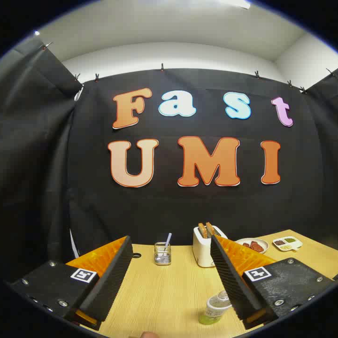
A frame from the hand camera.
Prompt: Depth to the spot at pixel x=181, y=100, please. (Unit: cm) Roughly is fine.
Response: approximately 92 centimetres

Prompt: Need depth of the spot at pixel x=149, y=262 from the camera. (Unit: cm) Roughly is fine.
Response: approximately 59 centimetres

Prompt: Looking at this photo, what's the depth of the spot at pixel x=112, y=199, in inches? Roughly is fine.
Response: approximately 34 inches

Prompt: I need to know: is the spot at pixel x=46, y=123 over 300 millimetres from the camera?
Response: yes

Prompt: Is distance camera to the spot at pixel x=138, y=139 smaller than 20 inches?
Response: no

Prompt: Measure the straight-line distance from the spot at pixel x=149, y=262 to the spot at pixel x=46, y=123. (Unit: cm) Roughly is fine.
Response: approximately 106 centimetres

